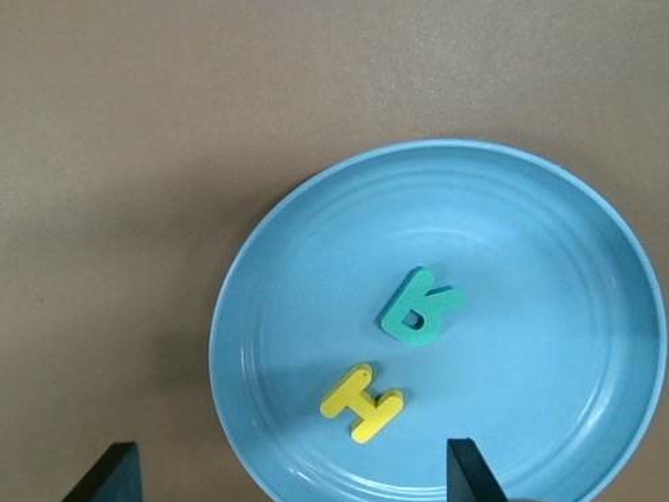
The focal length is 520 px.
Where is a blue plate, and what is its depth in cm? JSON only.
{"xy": [543, 283], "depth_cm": 23.4}
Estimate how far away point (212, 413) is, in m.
0.262
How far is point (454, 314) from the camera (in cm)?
24.0
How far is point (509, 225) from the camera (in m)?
0.227
